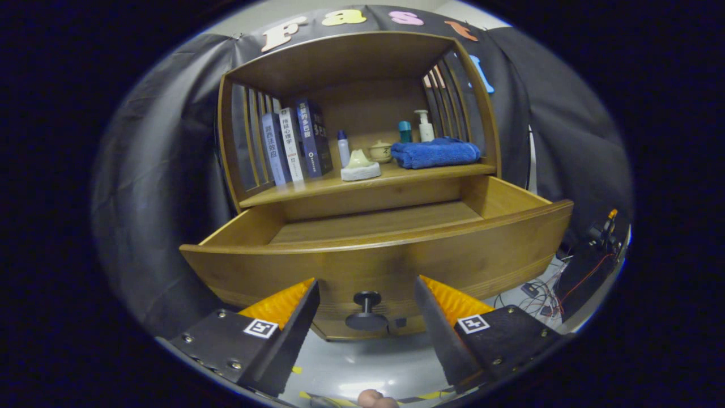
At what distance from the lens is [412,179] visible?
0.307 m

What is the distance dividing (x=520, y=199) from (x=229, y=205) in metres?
0.920

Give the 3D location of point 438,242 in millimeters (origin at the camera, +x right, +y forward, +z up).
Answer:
(56, 135, -28)

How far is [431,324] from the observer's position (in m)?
0.090

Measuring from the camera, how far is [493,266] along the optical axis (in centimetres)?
14.7

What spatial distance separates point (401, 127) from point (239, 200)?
1.596 ft

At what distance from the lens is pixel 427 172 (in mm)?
314

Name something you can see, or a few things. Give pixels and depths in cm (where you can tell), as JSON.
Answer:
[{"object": "drawer knob", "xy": [366, 313]}, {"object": "cabinet", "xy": [362, 68]}, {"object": "small cream lidded pot", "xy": [380, 151], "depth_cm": 50.8}, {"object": "folded blue towel", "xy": [435, 153], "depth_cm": 32.9}, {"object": "countertop", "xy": [295, 191], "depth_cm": 33.9}, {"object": "teal-capped container", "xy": [405, 131], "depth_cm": 49.8}]

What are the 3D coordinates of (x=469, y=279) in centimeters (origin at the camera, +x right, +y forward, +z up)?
(10.2, 15.2, -7.7)

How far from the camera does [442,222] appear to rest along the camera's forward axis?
1.217 ft

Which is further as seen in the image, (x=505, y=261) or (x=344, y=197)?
(x=344, y=197)

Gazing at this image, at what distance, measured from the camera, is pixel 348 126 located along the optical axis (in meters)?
0.579

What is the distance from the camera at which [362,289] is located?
153mm

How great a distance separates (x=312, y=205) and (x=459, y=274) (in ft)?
1.313

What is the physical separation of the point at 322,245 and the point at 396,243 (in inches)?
2.33

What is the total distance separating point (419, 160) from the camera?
0.335 m

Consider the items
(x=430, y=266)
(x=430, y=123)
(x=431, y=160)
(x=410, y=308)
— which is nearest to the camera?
(x=430, y=266)

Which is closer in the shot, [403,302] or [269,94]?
[403,302]
